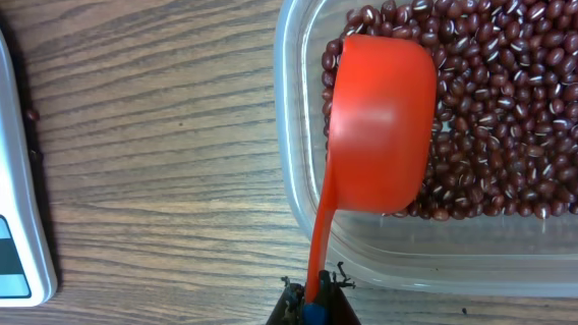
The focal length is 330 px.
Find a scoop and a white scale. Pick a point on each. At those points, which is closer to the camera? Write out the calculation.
Scoop: at (384, 89), depth ≈ 9.8 cm
White scale: at (26, 275), depth ≈ 20.1 cm
Compare the depths: 9.8 < 20.1
Answer: scoop
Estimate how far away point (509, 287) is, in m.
0.159
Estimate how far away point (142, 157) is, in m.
0.197
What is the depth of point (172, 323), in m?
0.207
